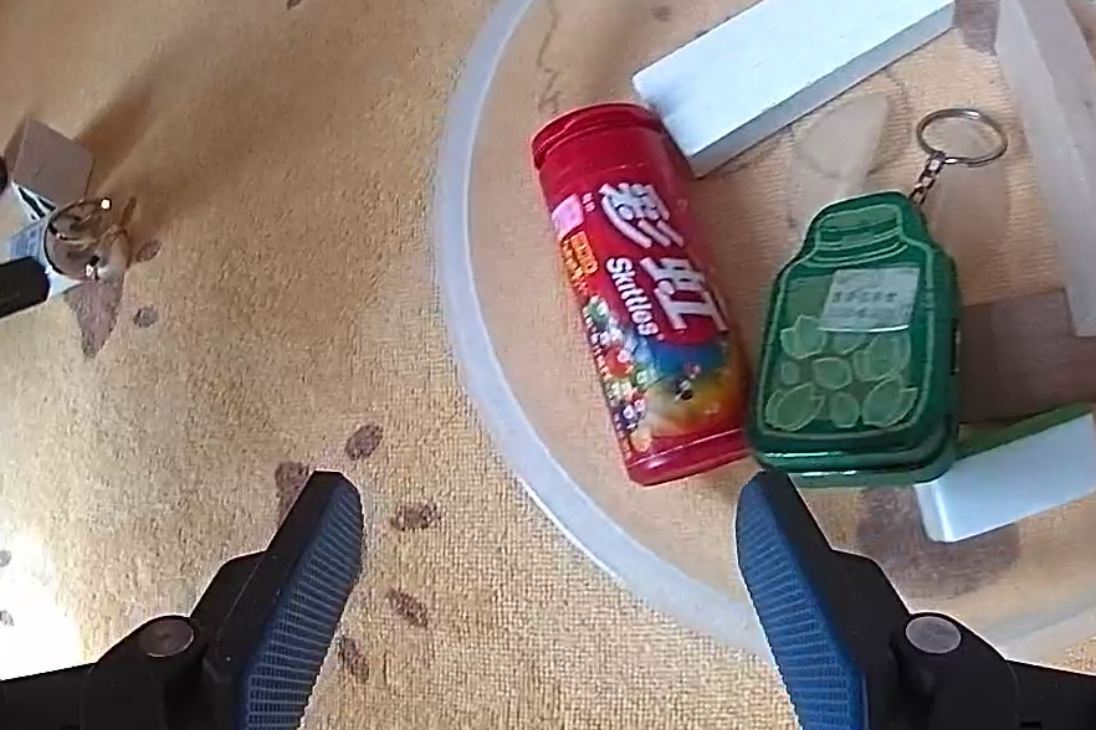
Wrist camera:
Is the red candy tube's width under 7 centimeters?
Yes

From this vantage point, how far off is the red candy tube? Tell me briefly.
Close to 18.1 centimeters.

